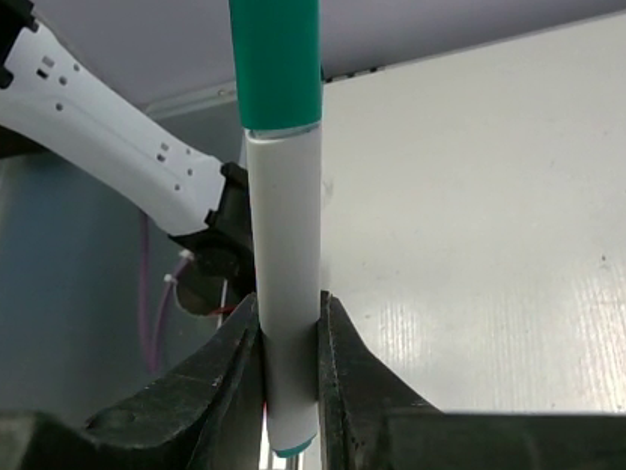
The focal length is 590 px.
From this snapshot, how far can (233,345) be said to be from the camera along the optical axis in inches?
4.22

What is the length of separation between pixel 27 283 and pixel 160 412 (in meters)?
0.78

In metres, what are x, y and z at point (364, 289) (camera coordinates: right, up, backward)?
(0.052, -0.055, -0.590)

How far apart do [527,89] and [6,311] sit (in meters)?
0.69

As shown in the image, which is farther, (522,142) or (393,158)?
(393,158)

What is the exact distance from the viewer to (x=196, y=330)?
2.091ft

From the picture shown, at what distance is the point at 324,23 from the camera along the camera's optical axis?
28.37 inches

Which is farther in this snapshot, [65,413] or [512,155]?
[65,413]

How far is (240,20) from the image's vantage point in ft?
0.27

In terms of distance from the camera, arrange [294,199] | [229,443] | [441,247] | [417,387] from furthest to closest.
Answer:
1. [441,247]
2. [417,387]
3. [294,199]
4. [229,443]

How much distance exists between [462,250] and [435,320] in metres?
0.07

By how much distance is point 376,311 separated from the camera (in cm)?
57.3

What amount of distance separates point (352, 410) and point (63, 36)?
2.612ft

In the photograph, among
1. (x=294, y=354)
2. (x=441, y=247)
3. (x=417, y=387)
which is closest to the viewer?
(x=294, y=354)

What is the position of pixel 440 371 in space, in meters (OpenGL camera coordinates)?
(0.112, -0.120, -0.523)

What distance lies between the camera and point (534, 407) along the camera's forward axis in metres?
0.48

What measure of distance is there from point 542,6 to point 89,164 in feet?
1.78

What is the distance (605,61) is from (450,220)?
9.40 inches

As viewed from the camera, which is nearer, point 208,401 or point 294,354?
point 208,401

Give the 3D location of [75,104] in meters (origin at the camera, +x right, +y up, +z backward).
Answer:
(-0.164, 0.090, -0.408)

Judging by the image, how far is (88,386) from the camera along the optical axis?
656 mm

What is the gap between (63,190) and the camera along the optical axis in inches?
32.81

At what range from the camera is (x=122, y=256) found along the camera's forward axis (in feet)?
2.39
